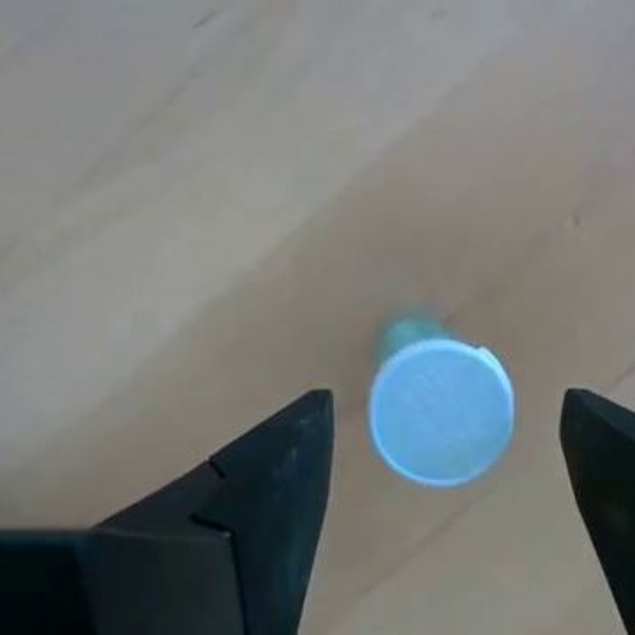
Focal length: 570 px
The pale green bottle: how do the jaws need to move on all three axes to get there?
0.1 cm left / 0.5 cm up / 0.5 cm back
